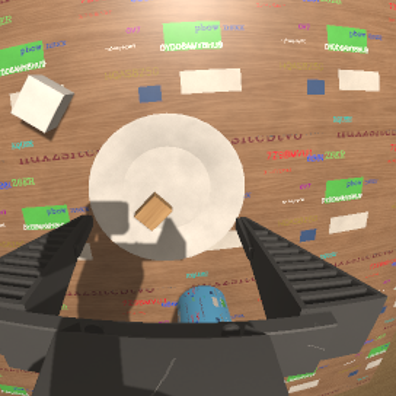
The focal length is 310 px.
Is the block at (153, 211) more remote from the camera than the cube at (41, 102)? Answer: yes
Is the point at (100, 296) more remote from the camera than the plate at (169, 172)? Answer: yes
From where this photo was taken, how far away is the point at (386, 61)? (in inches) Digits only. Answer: 14.4
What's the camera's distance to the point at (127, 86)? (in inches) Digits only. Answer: 13.3
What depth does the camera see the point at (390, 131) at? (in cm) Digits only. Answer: 40.6
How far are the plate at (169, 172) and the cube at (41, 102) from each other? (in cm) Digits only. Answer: 17.2
